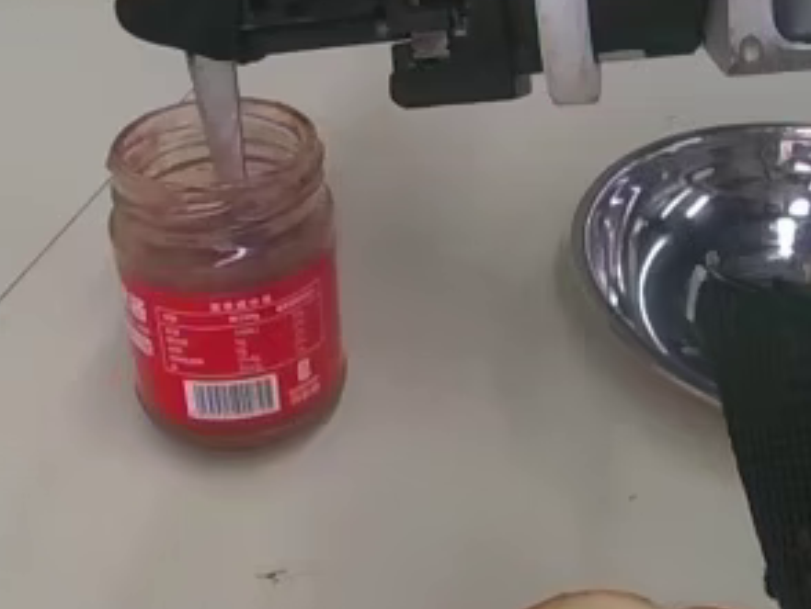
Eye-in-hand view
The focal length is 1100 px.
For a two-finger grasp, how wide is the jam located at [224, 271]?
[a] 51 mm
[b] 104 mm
[a] 51 mm
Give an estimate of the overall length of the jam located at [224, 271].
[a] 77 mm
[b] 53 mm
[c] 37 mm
[a] 77 mm
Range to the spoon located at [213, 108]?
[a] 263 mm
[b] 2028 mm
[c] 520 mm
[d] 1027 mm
[a] 263 mm
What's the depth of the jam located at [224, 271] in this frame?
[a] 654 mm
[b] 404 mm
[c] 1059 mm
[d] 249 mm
[d] 249 mm
